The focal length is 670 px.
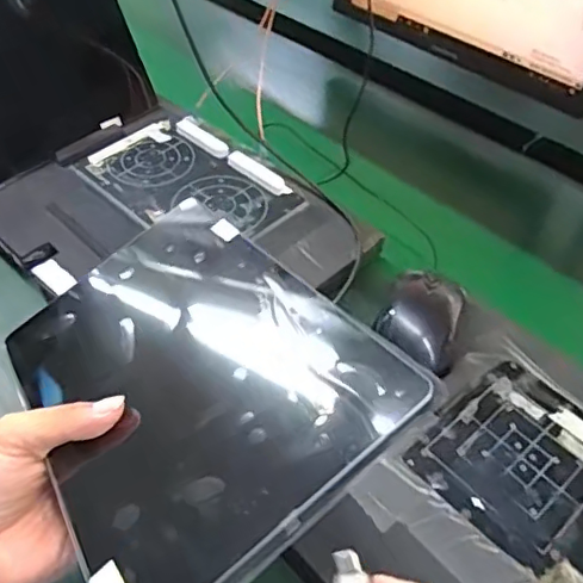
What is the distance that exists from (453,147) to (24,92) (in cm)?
80.4

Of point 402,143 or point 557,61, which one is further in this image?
point 402,143

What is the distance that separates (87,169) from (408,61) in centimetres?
45.2

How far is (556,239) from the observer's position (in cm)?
84.2

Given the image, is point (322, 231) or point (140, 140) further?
point (140, 140)

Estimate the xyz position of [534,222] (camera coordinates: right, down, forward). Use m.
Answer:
(0.297, -0.088, 0.856)

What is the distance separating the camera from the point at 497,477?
18.59 inches

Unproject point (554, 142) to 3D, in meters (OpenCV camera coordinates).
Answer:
(0.301, -0.174, 0.794)

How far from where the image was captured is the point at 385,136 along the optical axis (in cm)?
94.5

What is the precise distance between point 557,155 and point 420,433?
46.4 centimetres

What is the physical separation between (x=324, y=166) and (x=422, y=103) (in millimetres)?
279

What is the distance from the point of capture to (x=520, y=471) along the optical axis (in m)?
0.48

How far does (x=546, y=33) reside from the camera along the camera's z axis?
0.73 m

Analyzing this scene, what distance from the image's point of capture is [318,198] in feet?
2.14

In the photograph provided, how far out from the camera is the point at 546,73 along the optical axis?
0.75 metres

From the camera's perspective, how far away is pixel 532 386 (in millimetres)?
521

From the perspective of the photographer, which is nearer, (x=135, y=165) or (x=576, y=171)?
(x=135, y=165)

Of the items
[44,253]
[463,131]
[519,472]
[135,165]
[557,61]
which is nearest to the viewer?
[519,472]

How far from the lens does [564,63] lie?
0.72m

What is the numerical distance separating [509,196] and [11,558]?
71.8 centimetres

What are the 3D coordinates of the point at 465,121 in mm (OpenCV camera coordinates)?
(220, -219, 864)

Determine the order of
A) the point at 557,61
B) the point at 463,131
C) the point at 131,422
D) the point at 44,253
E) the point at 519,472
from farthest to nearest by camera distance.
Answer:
the point at 463,131, the point at 557,61, the point at 44,253, the point at 519,472, the point at 131,422
